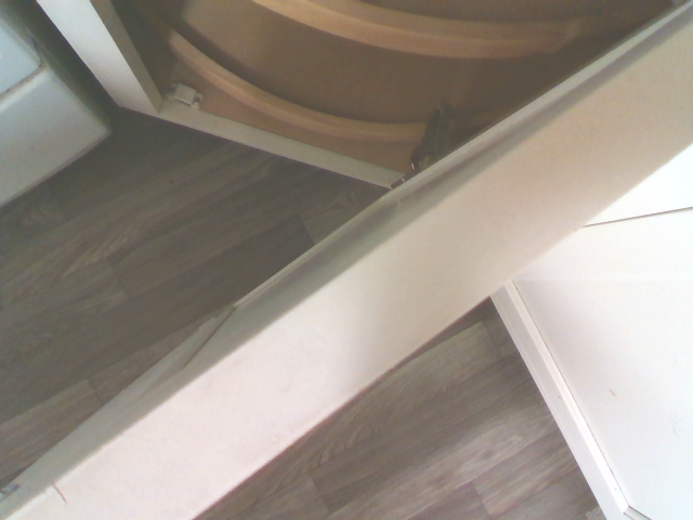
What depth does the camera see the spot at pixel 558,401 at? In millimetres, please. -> 867 mm.
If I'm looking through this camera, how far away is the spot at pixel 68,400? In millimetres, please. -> 911 mm.
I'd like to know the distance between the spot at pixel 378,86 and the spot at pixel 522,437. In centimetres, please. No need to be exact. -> 55 cm.
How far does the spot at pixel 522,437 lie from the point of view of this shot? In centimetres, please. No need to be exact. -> 97 cm.
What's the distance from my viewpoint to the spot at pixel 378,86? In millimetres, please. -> 776 mm.
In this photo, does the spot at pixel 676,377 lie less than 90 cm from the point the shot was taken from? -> Yes.
